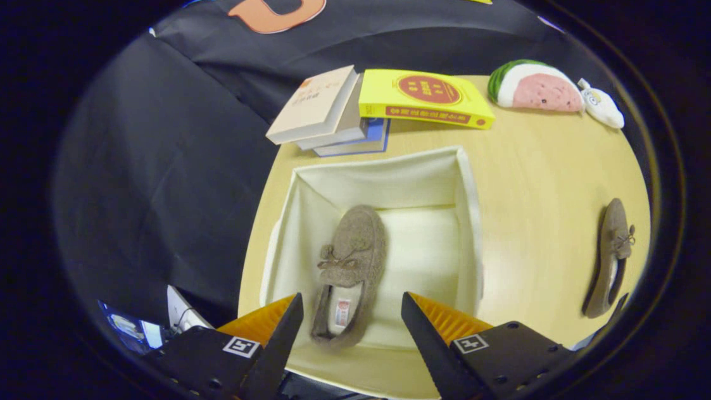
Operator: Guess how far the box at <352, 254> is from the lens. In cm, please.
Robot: Roughly 24.8 centimetres.
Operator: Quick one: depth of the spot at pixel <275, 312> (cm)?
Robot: Depth: 10.2 centimetres.
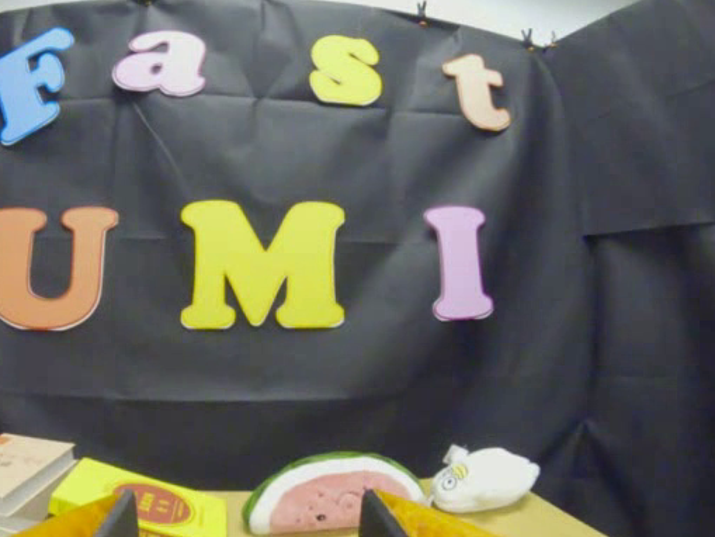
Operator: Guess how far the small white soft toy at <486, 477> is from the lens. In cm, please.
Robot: Roughly 68.5 centimetres.
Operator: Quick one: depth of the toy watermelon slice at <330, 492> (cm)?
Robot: Depth: 61.1 centimetres.
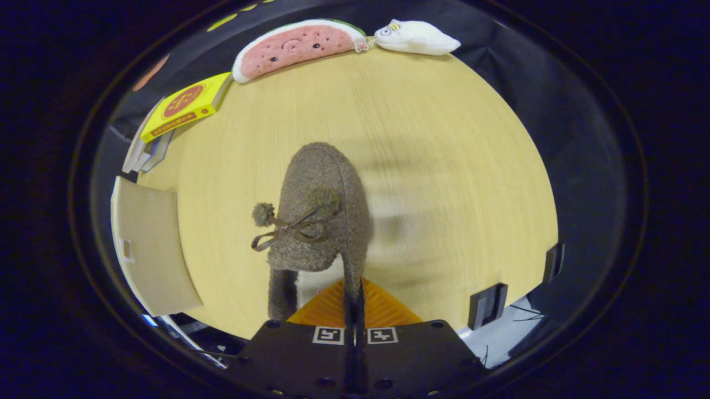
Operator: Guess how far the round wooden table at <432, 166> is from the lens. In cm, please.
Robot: Roughly 21.2 centimetres.
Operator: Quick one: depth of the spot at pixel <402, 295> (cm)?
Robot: Depth: 17.4 centimetres.
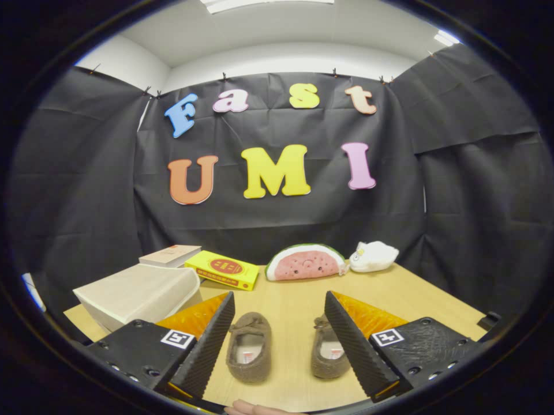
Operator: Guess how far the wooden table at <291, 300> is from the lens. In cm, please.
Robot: Roughly 48.7 centimetres.
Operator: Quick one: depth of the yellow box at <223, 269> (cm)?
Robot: Depth: 60.6 centimetres.
